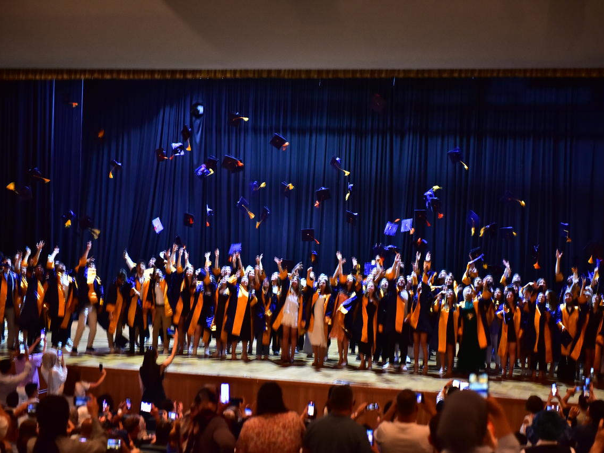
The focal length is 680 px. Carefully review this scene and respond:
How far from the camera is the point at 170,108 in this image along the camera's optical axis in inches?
553

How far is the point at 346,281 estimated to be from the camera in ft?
30.8

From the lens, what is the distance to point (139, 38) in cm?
1001

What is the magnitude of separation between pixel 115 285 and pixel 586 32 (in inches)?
291

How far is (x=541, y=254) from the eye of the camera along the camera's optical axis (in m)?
12.2

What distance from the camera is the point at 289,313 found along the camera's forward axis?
9253mm

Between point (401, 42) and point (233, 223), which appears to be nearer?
point (401, 42)

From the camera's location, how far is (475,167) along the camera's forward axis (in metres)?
12.6

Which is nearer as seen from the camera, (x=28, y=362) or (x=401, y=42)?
(x=28, y=362)

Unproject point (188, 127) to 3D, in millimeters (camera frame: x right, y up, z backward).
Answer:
(-2339, 2050, -13967)

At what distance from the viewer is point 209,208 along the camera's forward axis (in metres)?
13.7

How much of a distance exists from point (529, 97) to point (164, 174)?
731 cm

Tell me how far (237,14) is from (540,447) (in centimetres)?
729

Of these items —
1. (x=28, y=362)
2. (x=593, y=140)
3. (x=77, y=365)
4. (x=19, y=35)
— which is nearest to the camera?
(x=28, y=362)

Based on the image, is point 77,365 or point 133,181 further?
point 133,181

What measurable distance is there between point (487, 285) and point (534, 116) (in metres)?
4.81

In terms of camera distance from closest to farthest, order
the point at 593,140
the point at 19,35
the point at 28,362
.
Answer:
the point at 28,362, the point at 19,35, the point at 593,140

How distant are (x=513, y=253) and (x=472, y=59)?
3811 millimetres

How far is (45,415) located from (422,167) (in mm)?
10691

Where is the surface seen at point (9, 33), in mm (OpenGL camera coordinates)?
(-4278, 2830, -9951)

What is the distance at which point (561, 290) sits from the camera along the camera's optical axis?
36.7ft

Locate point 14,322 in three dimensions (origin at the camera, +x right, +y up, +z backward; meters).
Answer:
(-4.12, -1.37, -9.71)

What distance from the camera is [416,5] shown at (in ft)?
27.4
